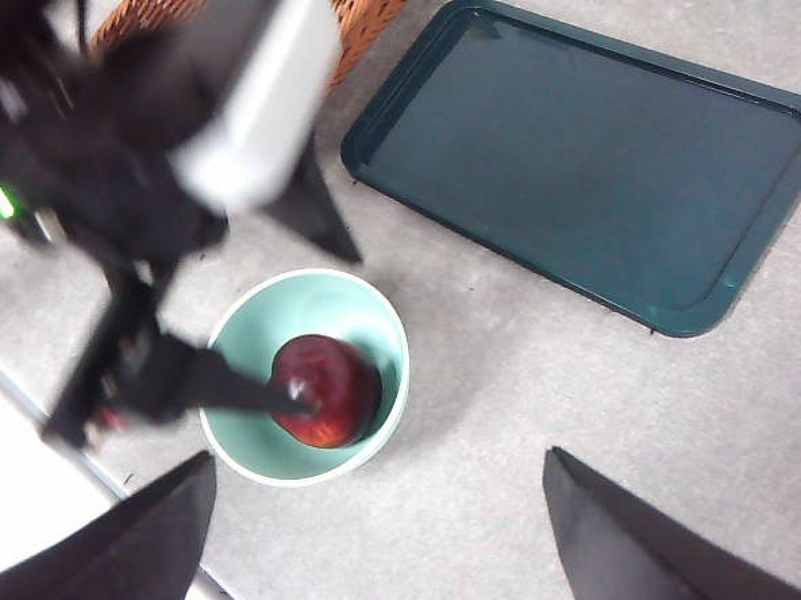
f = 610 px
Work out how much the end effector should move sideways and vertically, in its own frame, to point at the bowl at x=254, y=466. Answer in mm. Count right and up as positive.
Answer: [-63, -105]
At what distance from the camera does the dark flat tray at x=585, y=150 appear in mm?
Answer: 380
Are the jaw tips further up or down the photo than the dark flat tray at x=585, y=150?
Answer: Down
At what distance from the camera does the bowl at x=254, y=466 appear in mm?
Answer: 303
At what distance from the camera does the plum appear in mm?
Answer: 312
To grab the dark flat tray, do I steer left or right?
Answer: right
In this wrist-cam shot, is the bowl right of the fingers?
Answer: No
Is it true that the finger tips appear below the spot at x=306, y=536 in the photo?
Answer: No
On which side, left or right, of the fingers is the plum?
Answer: left
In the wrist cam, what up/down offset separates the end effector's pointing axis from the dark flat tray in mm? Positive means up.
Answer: 34
